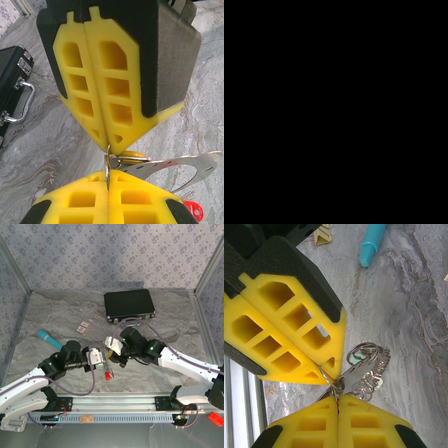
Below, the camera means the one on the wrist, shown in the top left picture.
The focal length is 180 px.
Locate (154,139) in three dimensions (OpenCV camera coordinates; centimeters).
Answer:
(6.4, 4.1, 27.9)

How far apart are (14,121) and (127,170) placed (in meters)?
0.332

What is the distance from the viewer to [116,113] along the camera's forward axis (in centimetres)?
7.7

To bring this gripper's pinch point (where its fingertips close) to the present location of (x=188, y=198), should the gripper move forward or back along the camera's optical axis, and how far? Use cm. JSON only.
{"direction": "forward", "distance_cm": 13.3}

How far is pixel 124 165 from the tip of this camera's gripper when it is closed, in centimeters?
2.2

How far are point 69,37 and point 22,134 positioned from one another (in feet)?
1.151

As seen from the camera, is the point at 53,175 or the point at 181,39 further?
the point at 53,175

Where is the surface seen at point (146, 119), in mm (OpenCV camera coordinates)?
(12, 3, 66)

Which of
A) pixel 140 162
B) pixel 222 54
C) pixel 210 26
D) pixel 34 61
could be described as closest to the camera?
pixel 140 162

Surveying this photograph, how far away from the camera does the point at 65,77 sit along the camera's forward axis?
0.260 ft

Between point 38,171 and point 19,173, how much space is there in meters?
0.039

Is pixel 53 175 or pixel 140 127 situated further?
pixel 53 175

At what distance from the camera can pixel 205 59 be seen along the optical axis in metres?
0.330

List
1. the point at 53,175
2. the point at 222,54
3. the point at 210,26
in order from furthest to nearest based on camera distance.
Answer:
the point at 210,26 → the point at 222,54 → the point at 53,175

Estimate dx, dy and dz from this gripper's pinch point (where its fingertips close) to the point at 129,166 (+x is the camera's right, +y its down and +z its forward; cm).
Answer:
(1.3, -0.2, 1.7)

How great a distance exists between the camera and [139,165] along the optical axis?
111 millimetres

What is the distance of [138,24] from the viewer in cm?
5.0

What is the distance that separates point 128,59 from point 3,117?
383 millimetres

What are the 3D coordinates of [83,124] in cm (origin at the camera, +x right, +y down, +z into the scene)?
(-1.4, 0.6, 9.0)

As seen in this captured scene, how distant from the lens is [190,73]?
82 mm

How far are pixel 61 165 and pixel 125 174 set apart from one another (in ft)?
0.797

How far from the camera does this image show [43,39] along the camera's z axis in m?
0.075

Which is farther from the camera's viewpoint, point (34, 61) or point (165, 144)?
point (34, 61)

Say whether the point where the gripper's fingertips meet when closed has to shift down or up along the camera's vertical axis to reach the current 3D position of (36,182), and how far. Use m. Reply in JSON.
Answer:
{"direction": "down", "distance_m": 0.083}

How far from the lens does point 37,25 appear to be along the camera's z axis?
2.86 inches

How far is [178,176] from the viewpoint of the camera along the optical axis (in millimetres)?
242

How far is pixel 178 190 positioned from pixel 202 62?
22.3cm
